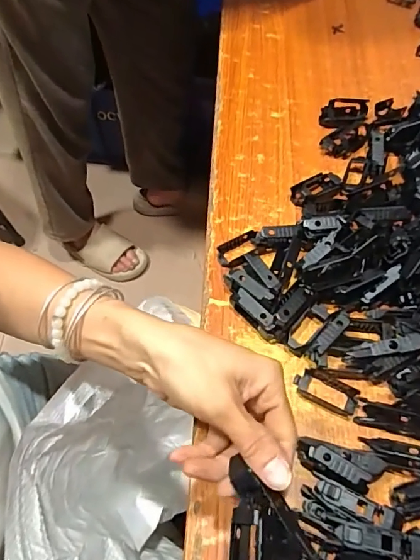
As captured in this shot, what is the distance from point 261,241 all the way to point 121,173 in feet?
3.159

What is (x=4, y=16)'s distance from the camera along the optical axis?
1.944 ft

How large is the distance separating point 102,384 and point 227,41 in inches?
18.96

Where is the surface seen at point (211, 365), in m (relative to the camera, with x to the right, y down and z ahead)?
(0.001, 0.048, 0.245)

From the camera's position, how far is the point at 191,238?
116.6cm

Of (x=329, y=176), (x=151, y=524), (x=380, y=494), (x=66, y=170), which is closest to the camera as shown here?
(x=380, y=494)

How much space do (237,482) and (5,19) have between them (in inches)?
25.94

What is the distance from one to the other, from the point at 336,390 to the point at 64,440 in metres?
0.244

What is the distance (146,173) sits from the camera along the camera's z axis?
42.70 inches

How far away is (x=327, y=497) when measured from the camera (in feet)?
1.016

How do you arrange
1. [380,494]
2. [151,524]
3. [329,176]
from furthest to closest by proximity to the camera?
[151,524]
[329,176]
[380,494]

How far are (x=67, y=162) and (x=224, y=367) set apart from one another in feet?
2.333

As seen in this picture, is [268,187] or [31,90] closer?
[268,187]

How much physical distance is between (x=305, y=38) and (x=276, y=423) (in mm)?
545

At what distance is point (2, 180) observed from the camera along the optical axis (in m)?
1.276

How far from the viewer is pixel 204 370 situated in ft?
0.801

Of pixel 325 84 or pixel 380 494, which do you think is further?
pixel 325 84

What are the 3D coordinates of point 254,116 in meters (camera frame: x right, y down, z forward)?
(0.053, -0.197, 0.523)

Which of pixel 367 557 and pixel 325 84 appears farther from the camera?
pixel 325 84

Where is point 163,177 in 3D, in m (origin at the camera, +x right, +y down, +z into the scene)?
(-0.115, -0.255, 1.076)

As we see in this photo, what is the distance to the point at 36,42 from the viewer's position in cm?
63.0

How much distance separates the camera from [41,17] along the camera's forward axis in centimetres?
60.4

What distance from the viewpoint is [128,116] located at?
0.974 metres
